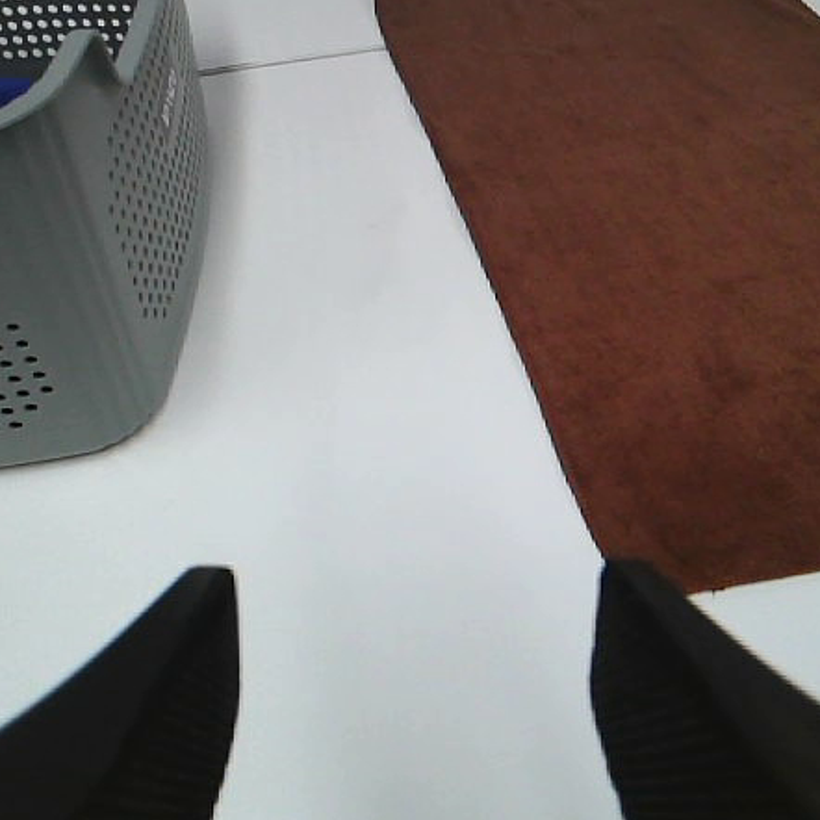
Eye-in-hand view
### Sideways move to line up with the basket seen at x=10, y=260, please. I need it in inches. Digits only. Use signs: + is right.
-5.8

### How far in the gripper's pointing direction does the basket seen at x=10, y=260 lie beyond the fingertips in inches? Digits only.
9.6

